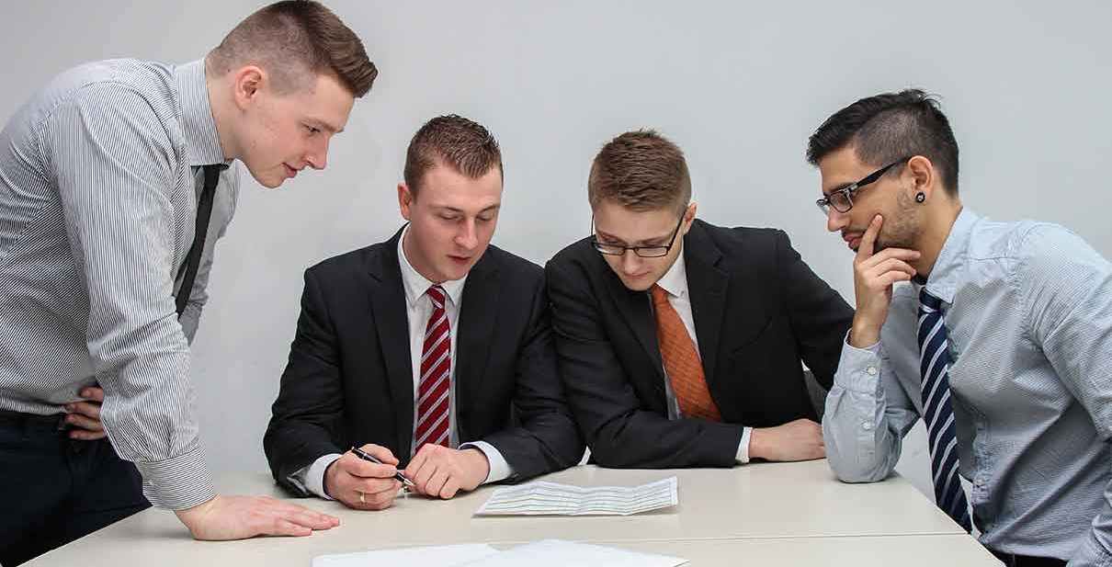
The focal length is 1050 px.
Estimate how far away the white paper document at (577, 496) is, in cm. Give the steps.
Edges: (483, 501), (678, 495)
Actual span ≈ 36.2 cm
Span in the image = √((678 − 483)² + (501 − 495)²) = 195 px
Distance = focal length × actual span ÷ span in the image = 1050 × 36.2 ÷ 195 = 194.9 cm
